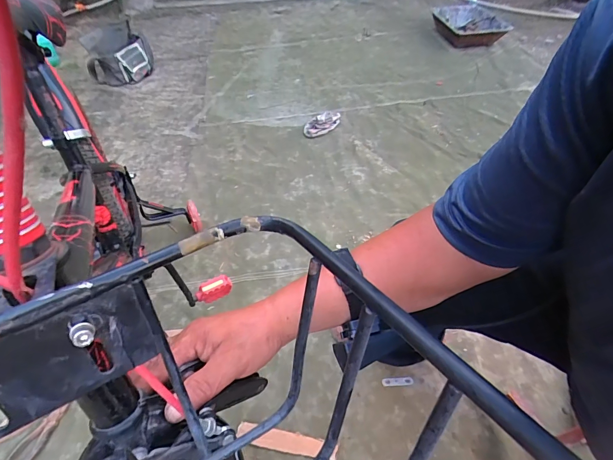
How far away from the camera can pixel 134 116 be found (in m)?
1.643

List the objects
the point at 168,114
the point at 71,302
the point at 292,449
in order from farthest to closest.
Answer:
the point at 168,114 → the point at 292,449 → the point at 71,302

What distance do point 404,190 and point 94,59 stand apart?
1.796 meters

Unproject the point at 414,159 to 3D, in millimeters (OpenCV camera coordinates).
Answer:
(410, -269, 1316)

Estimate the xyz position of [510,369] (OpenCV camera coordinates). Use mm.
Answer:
(454, 310, 772)

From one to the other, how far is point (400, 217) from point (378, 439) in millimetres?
647

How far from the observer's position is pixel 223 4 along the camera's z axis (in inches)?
87.53

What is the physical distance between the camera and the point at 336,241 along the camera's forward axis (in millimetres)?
1067

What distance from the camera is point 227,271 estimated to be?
1.009 metres

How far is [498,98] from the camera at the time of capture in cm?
150.7

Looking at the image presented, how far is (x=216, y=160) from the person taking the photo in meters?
1.370

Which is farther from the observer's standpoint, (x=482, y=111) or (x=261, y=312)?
(x=482, y=111)

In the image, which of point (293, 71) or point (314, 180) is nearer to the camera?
point (314, 180)

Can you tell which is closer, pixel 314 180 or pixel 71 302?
pixel 71 302

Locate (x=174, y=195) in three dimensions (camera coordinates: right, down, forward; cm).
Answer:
(-47.6, -12.6, 125.1)

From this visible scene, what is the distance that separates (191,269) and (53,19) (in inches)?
27.74

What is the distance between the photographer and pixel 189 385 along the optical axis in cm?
27.2

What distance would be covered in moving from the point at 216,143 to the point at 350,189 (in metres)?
0.632

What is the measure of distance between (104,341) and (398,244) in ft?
0.888

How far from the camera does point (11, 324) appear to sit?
0.445 ft

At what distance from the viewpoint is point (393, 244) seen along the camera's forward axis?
35.5cm

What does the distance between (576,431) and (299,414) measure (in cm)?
54.6

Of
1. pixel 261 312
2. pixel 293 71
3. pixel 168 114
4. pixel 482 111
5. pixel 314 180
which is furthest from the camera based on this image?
pixel 293 71
